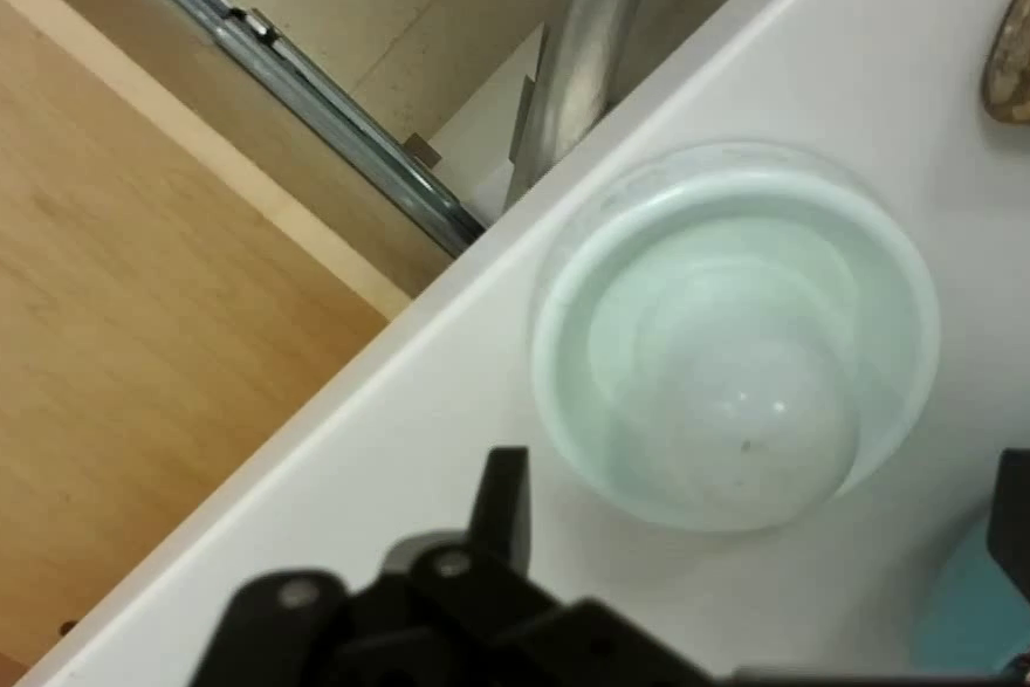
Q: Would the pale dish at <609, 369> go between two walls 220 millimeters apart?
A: Yes
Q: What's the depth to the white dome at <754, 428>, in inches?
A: 7 inches.
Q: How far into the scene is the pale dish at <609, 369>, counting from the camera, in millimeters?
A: It's roughly 226 millimeters from the lens.
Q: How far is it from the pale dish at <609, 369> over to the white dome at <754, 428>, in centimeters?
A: Around 5 centimeters, point to point.
